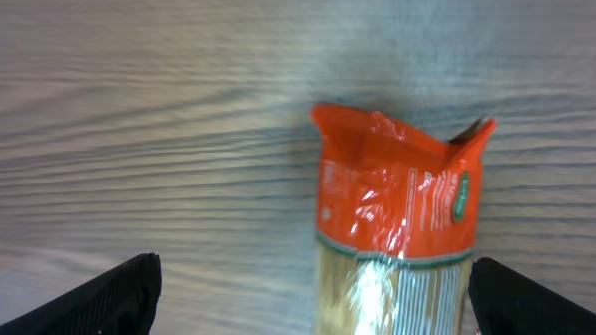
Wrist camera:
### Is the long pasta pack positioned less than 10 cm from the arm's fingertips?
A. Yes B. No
A

